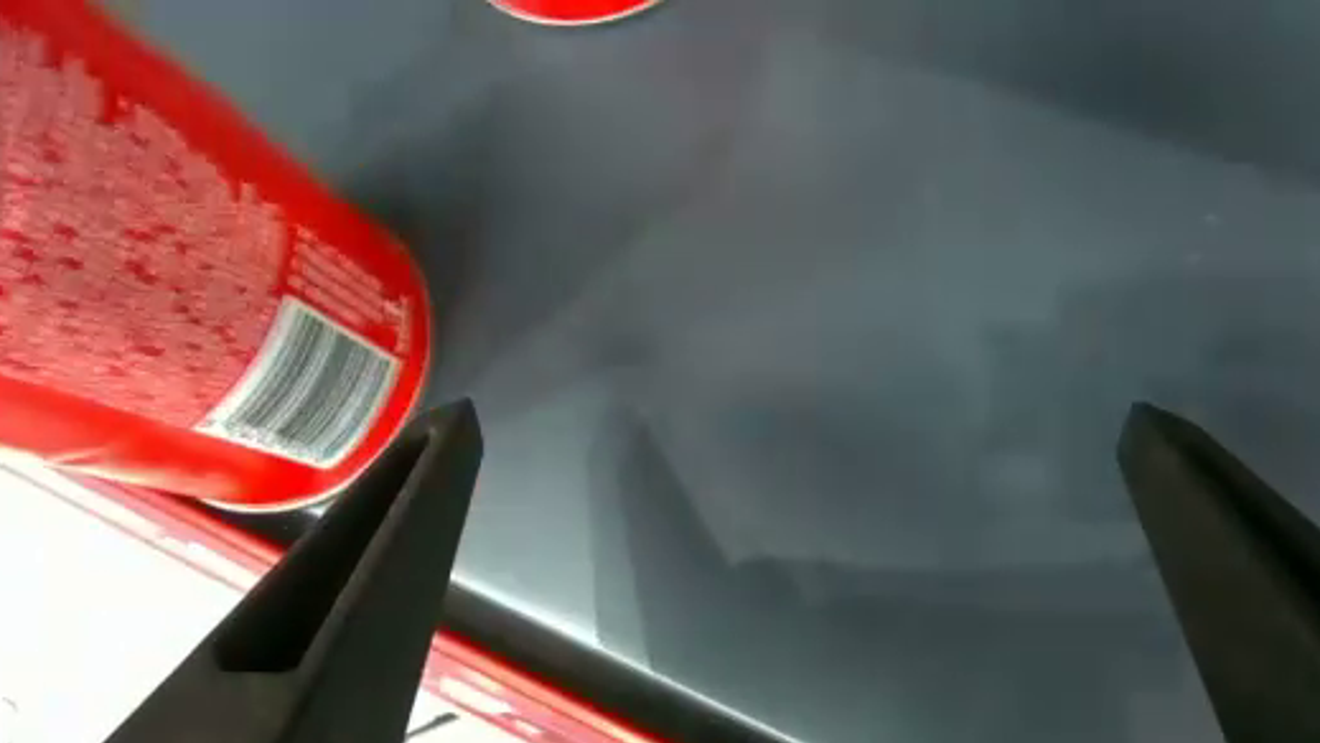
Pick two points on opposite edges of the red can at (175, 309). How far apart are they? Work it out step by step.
Actual size ≈ 6.7 cm
Endpoints: (175, 67), (175, 492)
Size in the image = 492 - 67 = 425 px
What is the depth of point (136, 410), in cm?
11.6
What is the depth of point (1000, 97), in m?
0.162
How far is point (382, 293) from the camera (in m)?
0.148
